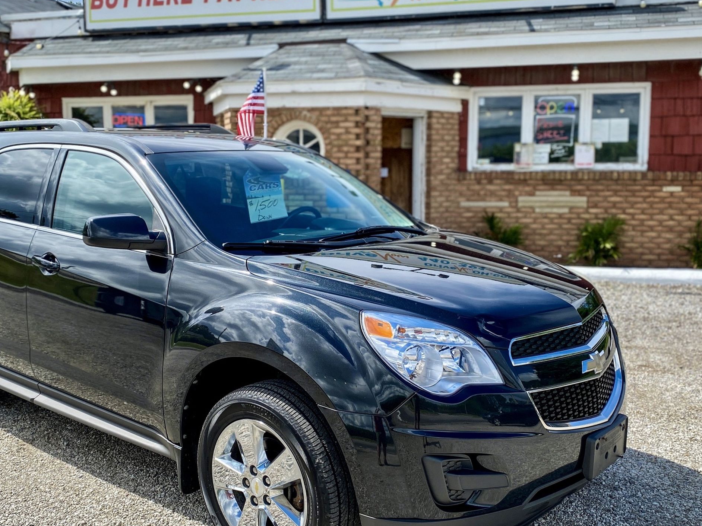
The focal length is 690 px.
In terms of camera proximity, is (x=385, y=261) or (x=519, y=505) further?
(x=385, y=261)

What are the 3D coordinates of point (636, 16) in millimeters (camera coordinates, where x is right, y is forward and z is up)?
(4416, 10674, 3819)

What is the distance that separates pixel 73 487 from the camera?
3442mm

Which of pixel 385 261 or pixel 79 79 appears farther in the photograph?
pixel 79 79

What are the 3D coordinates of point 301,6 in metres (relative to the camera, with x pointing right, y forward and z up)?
(-0.87, 12.11, 4.50)

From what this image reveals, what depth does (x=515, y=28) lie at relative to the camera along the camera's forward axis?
1087cm

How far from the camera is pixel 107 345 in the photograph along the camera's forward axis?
3156 mm

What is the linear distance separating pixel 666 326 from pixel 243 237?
16.9 ft

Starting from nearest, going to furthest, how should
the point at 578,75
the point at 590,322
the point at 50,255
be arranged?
the point at 590,322 → the point at 50,255 → the point at 578,75

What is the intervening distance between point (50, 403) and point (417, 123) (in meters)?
8.82

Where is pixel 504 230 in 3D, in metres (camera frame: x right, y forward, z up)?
(2.55, 11.45, 0.53)

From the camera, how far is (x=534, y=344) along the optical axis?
8.33ft

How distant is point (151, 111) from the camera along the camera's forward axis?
12.9 metres

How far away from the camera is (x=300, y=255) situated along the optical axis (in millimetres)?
3002

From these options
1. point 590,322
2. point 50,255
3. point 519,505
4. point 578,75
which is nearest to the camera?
point 519,505

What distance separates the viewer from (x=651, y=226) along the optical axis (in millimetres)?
11089

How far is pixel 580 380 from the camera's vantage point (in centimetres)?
263

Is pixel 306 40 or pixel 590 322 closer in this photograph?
pixel 590 322

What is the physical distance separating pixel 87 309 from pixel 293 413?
1.29 meters

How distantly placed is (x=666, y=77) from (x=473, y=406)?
33.7 ft

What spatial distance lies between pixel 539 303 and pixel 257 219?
1.43 meters

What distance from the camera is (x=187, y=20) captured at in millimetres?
12512

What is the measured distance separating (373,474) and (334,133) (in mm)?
8577
